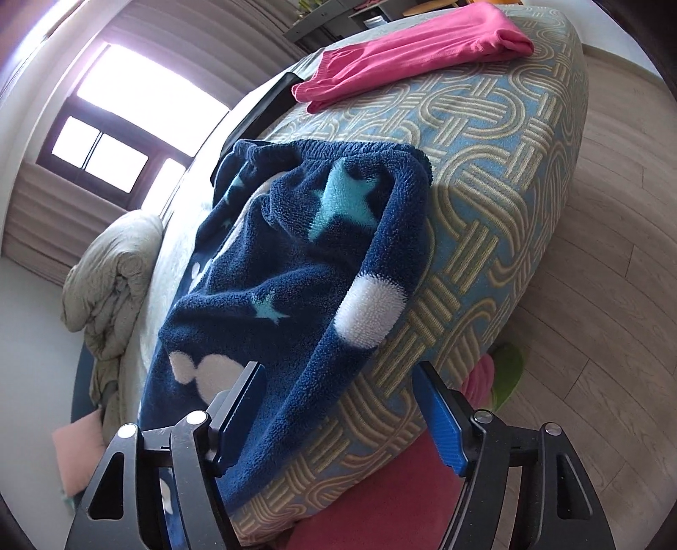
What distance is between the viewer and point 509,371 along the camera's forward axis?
0.495 m

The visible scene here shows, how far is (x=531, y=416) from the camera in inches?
17.36

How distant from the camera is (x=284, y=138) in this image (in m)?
0.331

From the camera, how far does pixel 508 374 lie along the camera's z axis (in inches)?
19.45

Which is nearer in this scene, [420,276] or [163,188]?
[420,276]

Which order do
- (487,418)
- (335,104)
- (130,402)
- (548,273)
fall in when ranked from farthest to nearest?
(130,402) → (548,273) → (335,104) → (487,418)

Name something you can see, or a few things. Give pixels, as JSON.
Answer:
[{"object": "folded black garment", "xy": [258, 110]}]

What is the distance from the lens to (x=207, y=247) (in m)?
0.342

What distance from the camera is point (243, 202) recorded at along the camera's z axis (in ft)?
0.767

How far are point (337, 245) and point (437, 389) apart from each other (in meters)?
0.085

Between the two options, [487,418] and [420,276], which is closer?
[487,418]

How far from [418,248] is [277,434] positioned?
11.0cm

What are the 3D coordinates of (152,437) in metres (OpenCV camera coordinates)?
(-0.062, 0.046, 0.061)

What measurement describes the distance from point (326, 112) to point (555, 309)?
2.034 ft

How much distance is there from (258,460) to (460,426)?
11.0 centimetres

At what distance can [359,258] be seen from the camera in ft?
0.424

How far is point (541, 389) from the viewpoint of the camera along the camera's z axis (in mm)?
445

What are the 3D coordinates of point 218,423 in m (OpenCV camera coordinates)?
(-0.039, 0.040, 0.072)
